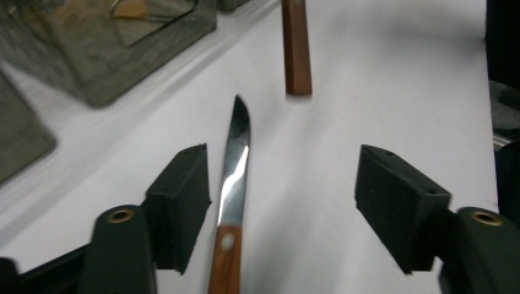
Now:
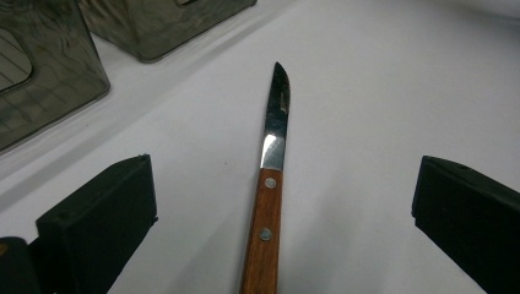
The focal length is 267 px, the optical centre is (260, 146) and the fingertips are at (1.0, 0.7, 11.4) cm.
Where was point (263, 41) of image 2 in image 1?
[223, 70]
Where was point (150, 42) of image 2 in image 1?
[98, 86]
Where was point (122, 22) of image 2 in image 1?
[63, 69]
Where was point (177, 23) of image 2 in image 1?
[126, 64]
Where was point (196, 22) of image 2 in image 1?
[150, 58]
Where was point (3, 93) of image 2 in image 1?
out of view
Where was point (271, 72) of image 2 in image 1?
[232, 106]
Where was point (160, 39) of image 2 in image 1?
[110, 82]
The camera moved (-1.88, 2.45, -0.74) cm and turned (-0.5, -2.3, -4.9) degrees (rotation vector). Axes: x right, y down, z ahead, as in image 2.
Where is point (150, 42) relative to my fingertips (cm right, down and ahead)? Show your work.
Same point in image 1: (98, 86)
Lens distortion: small
With the camera's turn undone = (98, 86) rotated by (0.5, 2.3, 4.9) degrees = (118, 72)
Disparity in x = 118 - 150 = -32 px
Pixels from centre = 118 - 260 = -142 px
Depth = (focal length * move right - pixels from centre * move ahead) / disparity = (267 * (-1.88) - (-142) * (-0.74)) / (-32) = (-501.96 - 105.08) / (-32) = -607.04 / (-32) = 19.0 cm
Right of the camera = (x - centre x) * depth / focal length = (150 - 260) * 19.0 / 267 = -7.8 cm
Down from the camera = (y - centre y) * depth / focal length = (42 - 146) * 19.0 / 267 = -7.4 cm
Offset = (right, down, depth) - fingertips = (-7.8, -7.4, 19.0) - (1.0, 0.7, 11.4) = (-8.8, -8.1, 7.6) cm
Between the fingers? no
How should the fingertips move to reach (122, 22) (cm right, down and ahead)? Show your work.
Same point in image 1: (63, 69)
Lens distortion: small
With the camera's turn undone = (63, 69) rotated by (0.5, 2.3, 4.9) degrees = (86, 53)
Disparity in x = 86 - 122 = -36 px
Pixels from centre = 86 - 260 = -174 px
Depth = (focal length * move right - pixels from centre * move ahead) / disparity = (267 * (-1.88) - (-174) * (-0.74)) / (-36) = (-501.96 - 128.76) / (-36) = -630.72 / (-36) = 17.5 cm
Right of the camera = (x - centre x) * depth / focal length = (122 - 260) * 17.5 / 267 = -9.0 cm
Down from the camera = (y - centre y) * depth / focal length = (22 - 146) * 17.5 / 267 = -8.1 cm
Offset = (right, down, depth) - fingertips = (-9.0, -8.1, 17.5) - (1.0, 0.7, 11.4) = (-10.0, -8.8, 6.1) cm
Between the fingers? no
